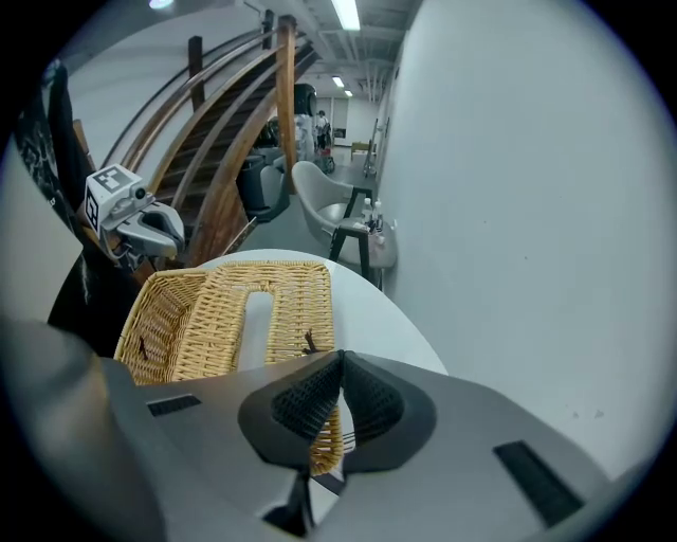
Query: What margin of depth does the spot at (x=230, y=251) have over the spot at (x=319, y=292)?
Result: The gap is 114.3cm.
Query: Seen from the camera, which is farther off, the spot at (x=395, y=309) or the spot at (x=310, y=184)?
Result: the spot at (x=310, y=184)
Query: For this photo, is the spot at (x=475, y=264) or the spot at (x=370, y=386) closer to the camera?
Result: That would be the spot at (x=370, y=386).
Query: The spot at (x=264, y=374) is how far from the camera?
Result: 6.2cm or so.
